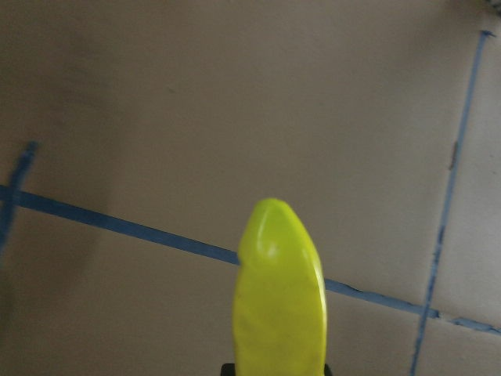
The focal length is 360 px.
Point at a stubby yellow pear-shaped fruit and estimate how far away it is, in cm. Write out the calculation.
Pixel: (279, 303)
Opposite edges: (236, 287), (324, 287)
Apparent size = 324 - 236 = 88 px
Actual size ≈ 3.3 cm
Depth = focal length × actual size / apparent size = 360 × 3.3 / 88 = 13.5 cm
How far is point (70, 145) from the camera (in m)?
0.247
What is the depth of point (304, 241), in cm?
13.4
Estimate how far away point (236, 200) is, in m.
0.290
